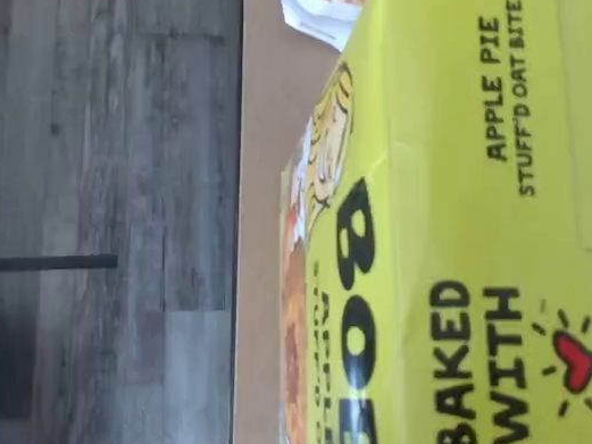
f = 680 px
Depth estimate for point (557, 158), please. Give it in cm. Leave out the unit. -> 12.5
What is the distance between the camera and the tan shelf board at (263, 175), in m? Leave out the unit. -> 0.279
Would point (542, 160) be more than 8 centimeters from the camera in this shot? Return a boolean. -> true
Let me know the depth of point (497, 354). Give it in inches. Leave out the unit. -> 4.6
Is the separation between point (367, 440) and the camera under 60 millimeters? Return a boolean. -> false
